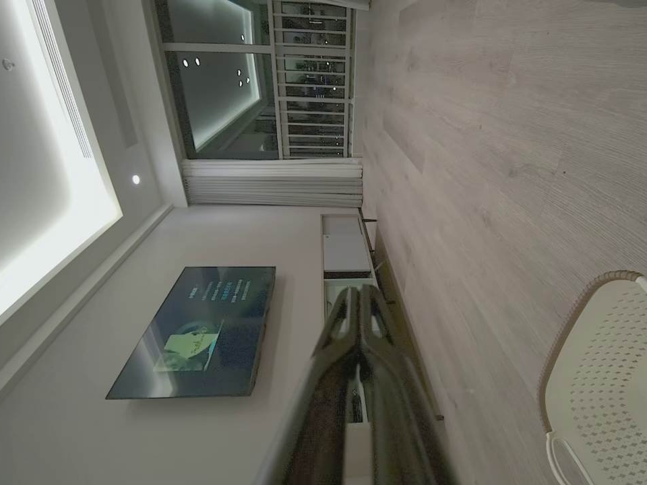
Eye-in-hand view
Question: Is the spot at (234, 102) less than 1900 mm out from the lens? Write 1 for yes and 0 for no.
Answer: 0

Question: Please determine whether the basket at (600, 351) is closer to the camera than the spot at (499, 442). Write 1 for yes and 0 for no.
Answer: 1

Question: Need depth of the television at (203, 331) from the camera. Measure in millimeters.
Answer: I'd estimate 2064 mm.

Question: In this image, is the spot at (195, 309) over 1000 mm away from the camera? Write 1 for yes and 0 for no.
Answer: 1

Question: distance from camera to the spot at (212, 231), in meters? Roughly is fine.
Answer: Somewhere near 3.52 m.

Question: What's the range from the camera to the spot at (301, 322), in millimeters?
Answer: Approximately 2202 mm.

